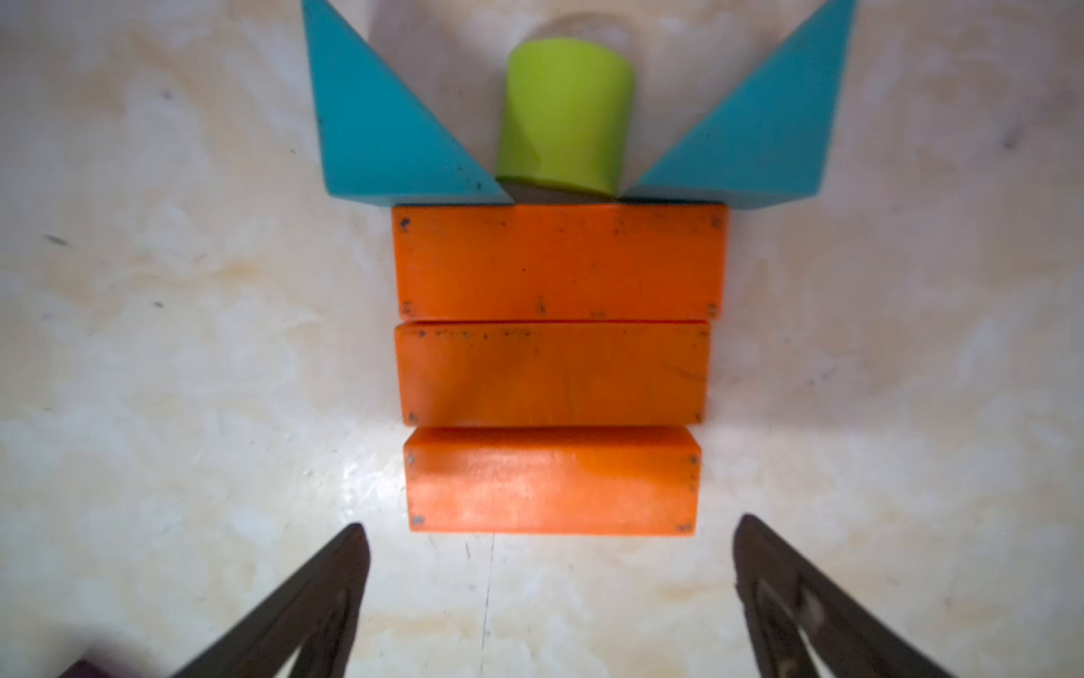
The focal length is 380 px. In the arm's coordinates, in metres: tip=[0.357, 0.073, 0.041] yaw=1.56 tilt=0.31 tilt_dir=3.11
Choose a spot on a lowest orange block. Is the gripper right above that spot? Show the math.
Lowest orange block: at (552, 479)
Going straight down, the gripper lands at: (543, 508)
Gap right in the picture: about 0.002 m
Gap up in the picture: about 0.009 m
Picture right, in the arm's axes = (cos(yaw), sin(yaw)) = (cos(1.56), sin(1.56)) = (0.011, 1.000)
Picture up, in the arm's axes = (-sin(yaw), cos(yaw)) = (-1.000, 0.011)
Move = gap right * picture right + gap up * picture up = 0.002 * (0.011, 1.000) + 0.009 * (-1.000, 0.011) = (-0.009, 0.002) m
New position = tip + move = (0.357, 0.073) + (-0.009, 0.002) = (0.348, 0.075) m
Distance to move = sqrt((-0.009)^2 + 0.002^2) = 0.009 m
Lined up (within 0.02 m)? 0.009 < 0.02, so yes
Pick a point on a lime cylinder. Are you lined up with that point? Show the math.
Lime cylinder: at (567, 115)
Going straight down, the gripper lands at: (543, 508)
Gap right in the picture: about 0.004 m
Gap up in the picture: about 0.101 m
Picture right, in the arm's axes = (cos(yaw), sin(yaw)) = (cos(1.56), sin(1.56)) = (0.011, 1.000)
Picture up, in the arm's axes = (-sin(yaw), cos(yaw)) = (-1.000, 0.011)
Move = gap right * picture right + gap up * picture up = 0.004 * (0.011, 1.000) + 0.101 * (-1.000, 0.011) = (-0.101, 0.005) m
New position = tip + move = (0.357, 0.073) + (-0.101, 0.005) = (0.256, 0.078) m
Distance to move = sqrt((-0.101)^2 + 0.005^2) = 0.101 m
Lined up (within 0.02 m)? 0.101 >= 0.02, so no
